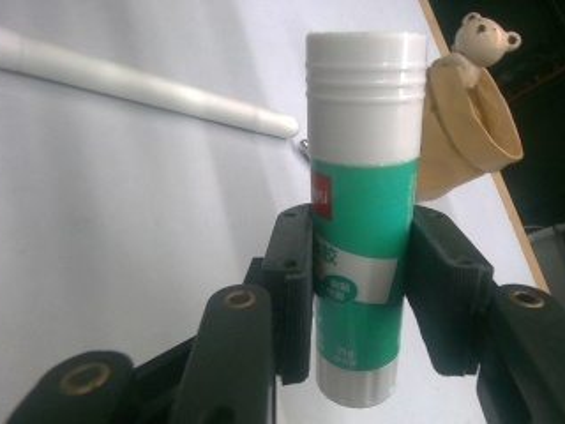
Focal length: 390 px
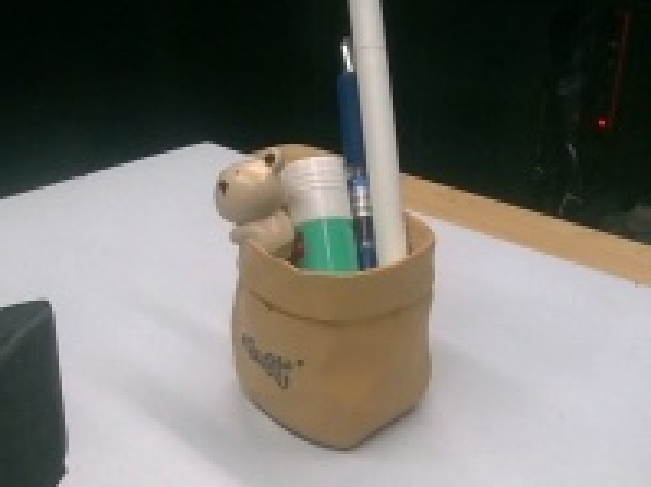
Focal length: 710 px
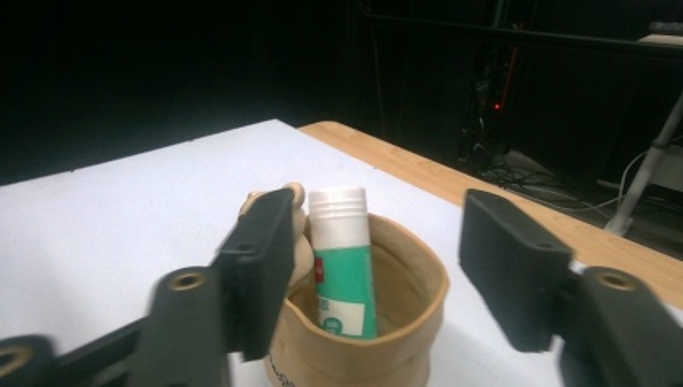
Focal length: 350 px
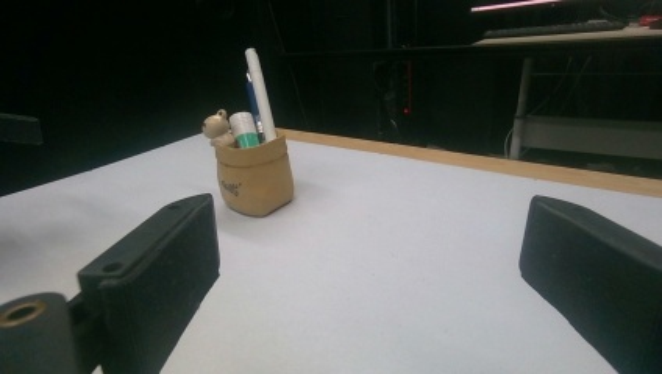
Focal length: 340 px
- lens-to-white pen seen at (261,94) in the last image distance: 368 mm
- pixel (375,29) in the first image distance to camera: 352 mm
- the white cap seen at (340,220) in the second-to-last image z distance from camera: 145 mm
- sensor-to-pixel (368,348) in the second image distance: 255 mm
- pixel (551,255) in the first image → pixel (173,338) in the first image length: 1724 mm
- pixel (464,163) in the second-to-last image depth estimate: 1786 mm
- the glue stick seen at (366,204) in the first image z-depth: 80 mm
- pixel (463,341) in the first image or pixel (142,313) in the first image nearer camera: pixel (463,341) in the first image
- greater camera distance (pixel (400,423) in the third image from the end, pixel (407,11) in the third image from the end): pixel (407,11) in the third image from the end
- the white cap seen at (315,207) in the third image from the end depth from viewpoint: 278 mm
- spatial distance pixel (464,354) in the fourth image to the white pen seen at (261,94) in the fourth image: 304 mm
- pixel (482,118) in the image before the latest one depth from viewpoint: 1756 mm
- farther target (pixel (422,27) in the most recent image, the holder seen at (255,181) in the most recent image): pixel (422,27) in the most recent image
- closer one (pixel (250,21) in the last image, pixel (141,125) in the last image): pixel (141,125) in the last image
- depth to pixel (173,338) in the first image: 138 mm
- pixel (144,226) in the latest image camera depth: 74 mm
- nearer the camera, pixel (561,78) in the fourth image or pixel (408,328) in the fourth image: pixel (408,328) in the fourth image
